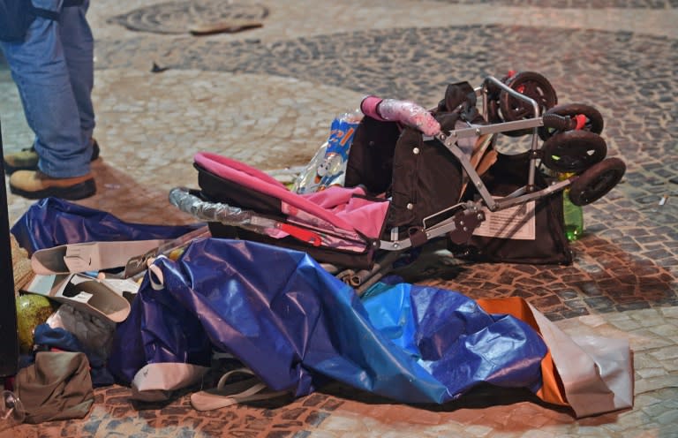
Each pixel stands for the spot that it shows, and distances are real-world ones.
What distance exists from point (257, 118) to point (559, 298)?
3.36 metres

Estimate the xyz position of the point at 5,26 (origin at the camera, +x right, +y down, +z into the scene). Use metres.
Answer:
(-1.99, -1.15, 5.58)

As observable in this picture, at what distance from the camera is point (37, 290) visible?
425 centimetres

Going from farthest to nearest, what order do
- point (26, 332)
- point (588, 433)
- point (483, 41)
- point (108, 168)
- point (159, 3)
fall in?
point (159, 3) → point (483, 41) → point (108, 168) → point (26, 332) → point (588, 433)

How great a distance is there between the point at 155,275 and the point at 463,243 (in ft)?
4.81

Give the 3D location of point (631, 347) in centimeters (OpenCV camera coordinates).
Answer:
(123, 54, 394)

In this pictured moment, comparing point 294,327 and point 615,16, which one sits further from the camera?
point 615,16

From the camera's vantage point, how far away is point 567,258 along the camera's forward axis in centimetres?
463

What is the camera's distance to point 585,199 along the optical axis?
453 cm

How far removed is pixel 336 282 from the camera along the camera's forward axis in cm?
380

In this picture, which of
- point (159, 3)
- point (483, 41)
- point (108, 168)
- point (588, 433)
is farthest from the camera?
point (159, 3)

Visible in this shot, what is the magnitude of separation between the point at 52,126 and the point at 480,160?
9.44 ft

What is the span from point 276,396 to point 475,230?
143 centimetres

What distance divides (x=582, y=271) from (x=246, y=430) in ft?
6.33

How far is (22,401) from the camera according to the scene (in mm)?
3717

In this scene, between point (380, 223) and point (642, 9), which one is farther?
point (642, 9)

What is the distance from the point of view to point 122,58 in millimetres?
8602

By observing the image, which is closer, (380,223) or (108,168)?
(380,223)

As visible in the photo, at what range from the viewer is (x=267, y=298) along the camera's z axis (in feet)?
12.6

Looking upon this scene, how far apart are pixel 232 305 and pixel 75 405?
765 millimetres

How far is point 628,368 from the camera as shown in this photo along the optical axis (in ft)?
12.1

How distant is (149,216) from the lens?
5.62m

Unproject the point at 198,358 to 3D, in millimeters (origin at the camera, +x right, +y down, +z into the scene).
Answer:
(-593, 589, 3932)
